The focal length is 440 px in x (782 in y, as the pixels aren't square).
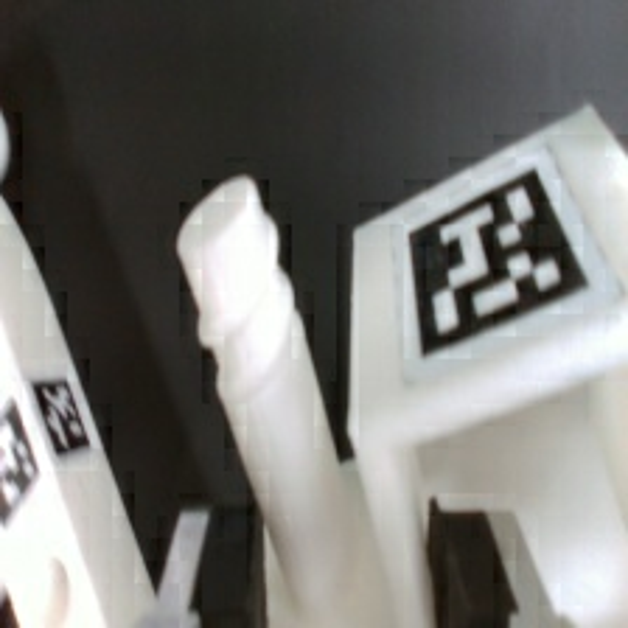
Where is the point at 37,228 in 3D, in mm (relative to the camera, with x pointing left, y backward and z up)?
(131, -208, 21)

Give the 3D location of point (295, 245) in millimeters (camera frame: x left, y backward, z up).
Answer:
(10, -186, 15)

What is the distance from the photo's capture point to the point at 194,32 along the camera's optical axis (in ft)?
0.651

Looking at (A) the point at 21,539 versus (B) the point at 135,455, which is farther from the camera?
(B) the point at 135,455

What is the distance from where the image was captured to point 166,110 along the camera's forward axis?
0.654ft

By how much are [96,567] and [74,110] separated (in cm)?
11.8

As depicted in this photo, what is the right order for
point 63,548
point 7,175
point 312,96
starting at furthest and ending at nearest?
1. point 7,175
2. point 312,96
3. point 63,548

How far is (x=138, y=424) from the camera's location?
19.4cm

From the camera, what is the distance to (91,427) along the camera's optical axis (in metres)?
0.192

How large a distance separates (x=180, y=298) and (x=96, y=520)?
5.9cm

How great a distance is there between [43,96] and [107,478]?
107 mm

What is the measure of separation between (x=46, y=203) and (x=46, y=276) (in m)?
0.019

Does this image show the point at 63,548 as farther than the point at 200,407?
No

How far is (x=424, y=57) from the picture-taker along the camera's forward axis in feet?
0.591

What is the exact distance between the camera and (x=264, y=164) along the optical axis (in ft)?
0.624

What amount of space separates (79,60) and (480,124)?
18.0 centimetres

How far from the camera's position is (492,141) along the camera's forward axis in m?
0.174

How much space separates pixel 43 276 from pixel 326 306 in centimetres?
13.3

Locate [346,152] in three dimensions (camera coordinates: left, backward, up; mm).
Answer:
(-12, -184, 37)

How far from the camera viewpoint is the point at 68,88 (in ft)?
0.683

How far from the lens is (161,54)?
20.1 cm

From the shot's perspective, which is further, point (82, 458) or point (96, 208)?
point (96, 208)

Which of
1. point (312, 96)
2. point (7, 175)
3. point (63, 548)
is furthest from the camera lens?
point (7, 175)
